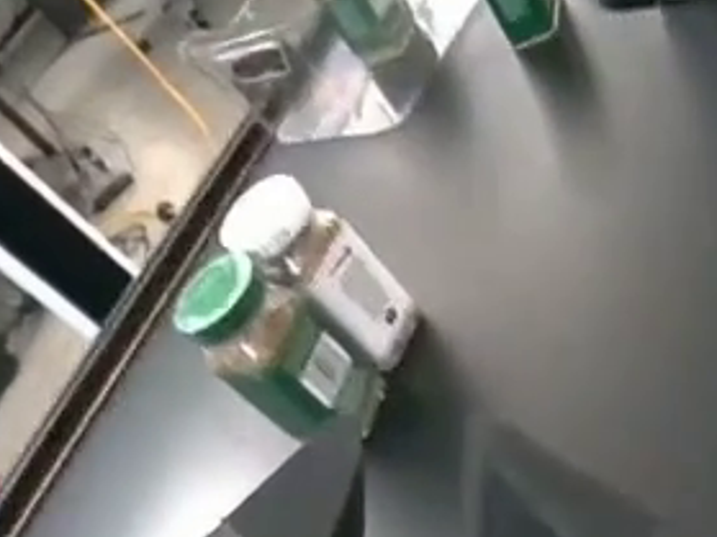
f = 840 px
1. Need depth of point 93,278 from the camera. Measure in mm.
1543 millimetres.
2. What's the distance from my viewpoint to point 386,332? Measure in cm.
42 centimetres.
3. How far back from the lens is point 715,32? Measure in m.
0.46 metres.
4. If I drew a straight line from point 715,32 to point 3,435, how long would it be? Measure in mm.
2544 millimetres.
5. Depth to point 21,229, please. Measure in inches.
57 inches.
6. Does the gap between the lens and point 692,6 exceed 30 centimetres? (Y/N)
Y.
